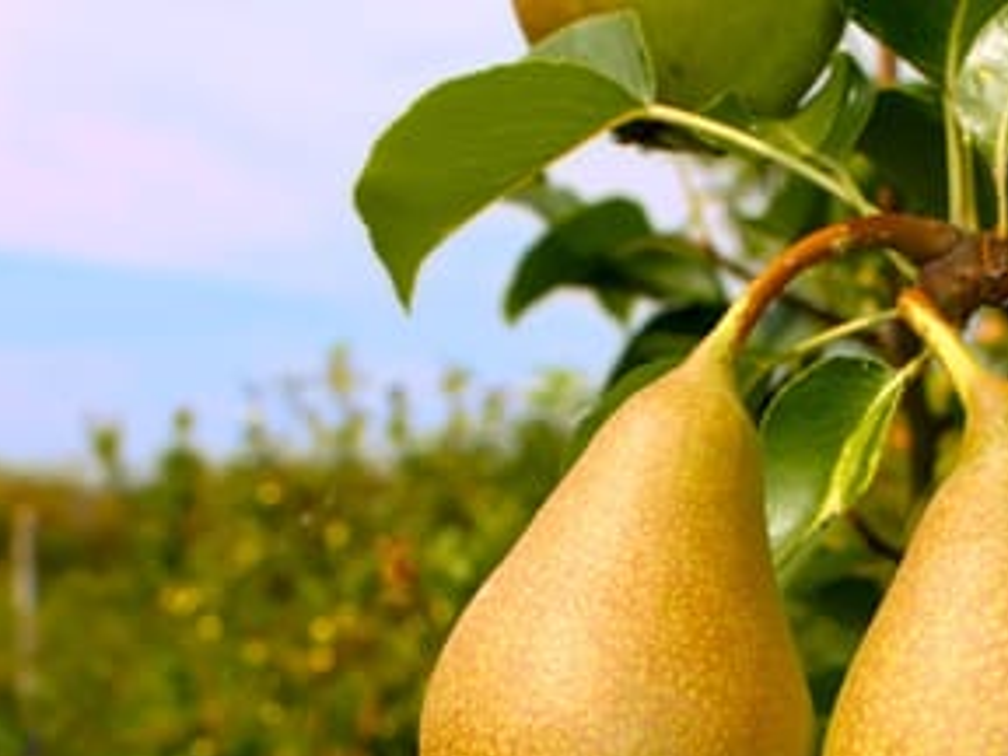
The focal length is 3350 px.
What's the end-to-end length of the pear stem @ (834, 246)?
approx. 1.6 in
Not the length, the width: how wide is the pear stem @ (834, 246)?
approx. 0.2 in
